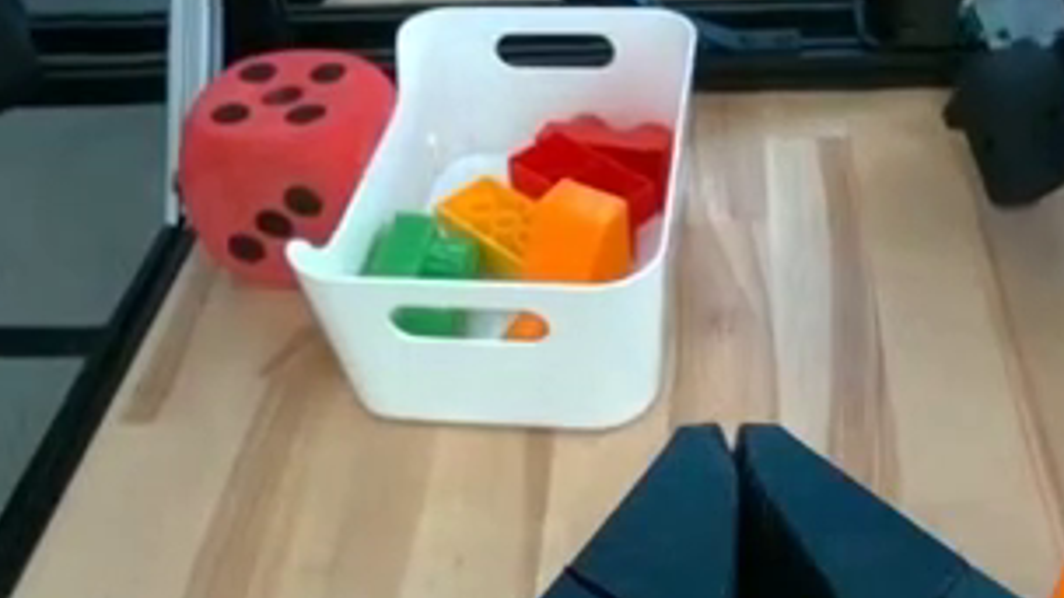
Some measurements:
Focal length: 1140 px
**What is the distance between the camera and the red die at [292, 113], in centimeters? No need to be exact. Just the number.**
48

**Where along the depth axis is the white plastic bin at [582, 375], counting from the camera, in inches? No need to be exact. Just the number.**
16

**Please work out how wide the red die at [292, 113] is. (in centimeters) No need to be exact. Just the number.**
8

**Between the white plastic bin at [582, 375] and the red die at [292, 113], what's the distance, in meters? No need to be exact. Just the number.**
0.17

